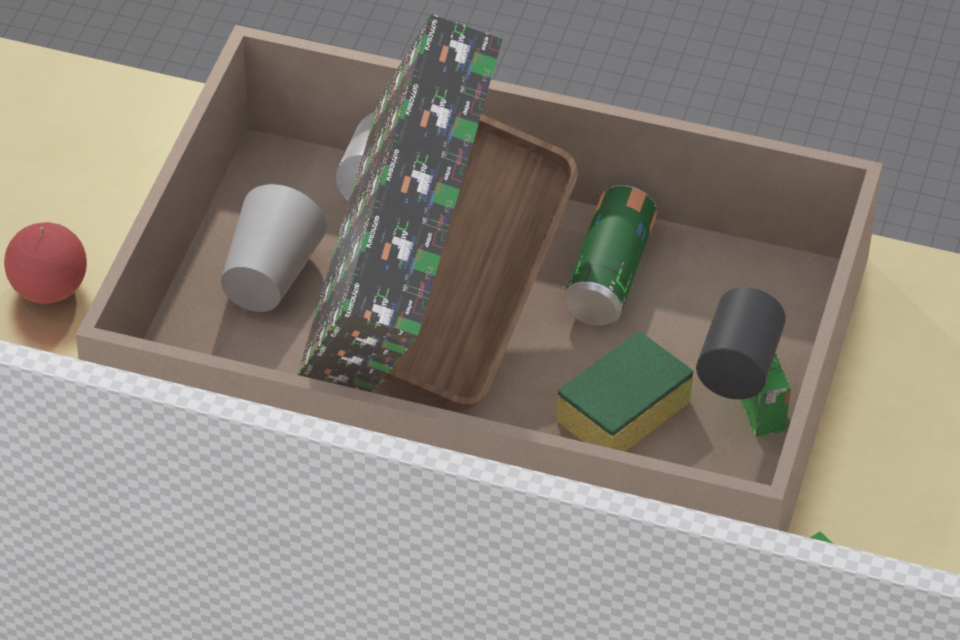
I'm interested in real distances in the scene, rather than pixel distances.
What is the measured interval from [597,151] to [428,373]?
27.7 centimetres

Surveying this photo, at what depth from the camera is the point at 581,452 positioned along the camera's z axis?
2.599 m

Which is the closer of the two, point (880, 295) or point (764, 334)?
point (764, 334)

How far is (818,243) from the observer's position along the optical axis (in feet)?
9.540

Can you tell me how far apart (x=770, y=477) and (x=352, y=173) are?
470 millimetres

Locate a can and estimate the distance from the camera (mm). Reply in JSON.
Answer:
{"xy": [610, 255], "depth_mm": 2839}

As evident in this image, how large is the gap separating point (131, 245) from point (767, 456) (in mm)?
571

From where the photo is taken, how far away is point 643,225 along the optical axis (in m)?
2.880

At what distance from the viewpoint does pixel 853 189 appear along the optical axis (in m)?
2.848

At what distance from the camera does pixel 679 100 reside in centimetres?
418.9

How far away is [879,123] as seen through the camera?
4.167 meters

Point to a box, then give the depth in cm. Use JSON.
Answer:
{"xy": [401, 206], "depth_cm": 255.8}

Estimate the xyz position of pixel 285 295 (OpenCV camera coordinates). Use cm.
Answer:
(-17.3, -2.2, 287.1)

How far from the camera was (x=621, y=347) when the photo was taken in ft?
9.124

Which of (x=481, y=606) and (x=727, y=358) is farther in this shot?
(x=727, y=358)

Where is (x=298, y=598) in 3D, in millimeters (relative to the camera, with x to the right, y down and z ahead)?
(-133, 204, 2365)

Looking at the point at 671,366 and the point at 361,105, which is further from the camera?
the point at 361,105

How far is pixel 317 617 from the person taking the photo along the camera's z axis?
2375 millimetres

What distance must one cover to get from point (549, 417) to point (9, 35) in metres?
1.684
